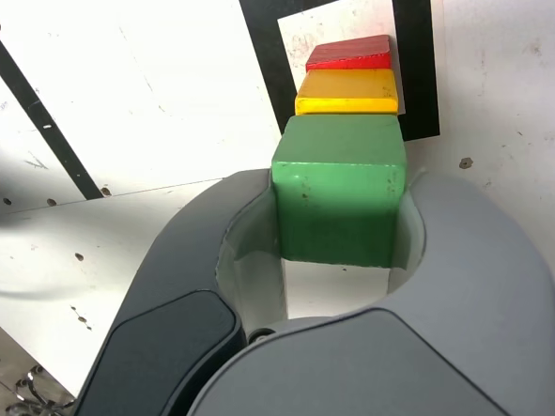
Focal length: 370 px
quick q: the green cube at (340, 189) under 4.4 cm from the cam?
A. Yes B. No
B
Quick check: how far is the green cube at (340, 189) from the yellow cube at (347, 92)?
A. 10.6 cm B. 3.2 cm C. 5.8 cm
C
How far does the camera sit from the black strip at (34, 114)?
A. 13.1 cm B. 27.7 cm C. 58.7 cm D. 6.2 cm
B
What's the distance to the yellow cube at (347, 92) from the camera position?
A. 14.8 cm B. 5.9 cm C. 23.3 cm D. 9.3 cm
A
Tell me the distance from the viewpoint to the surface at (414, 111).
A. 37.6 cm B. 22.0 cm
B
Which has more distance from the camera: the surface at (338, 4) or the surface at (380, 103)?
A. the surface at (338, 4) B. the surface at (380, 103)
A
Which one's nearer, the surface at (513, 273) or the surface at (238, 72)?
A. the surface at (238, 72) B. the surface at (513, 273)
B
